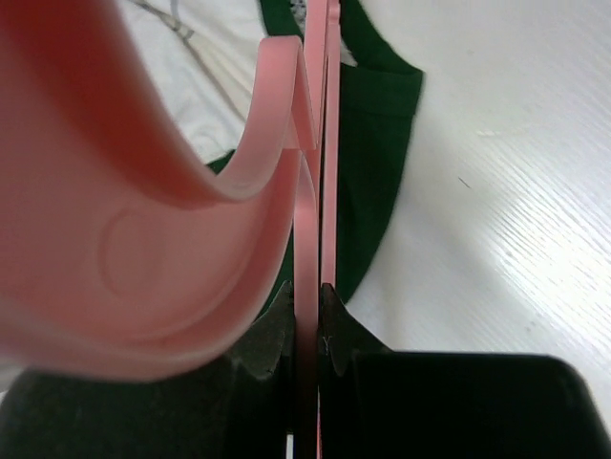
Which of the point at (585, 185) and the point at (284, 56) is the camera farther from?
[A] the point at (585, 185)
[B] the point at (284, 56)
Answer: A
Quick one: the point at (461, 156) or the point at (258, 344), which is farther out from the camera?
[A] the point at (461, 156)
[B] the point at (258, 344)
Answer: A
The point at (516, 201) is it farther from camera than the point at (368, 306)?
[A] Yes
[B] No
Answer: B
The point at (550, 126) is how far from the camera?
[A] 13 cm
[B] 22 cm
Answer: B
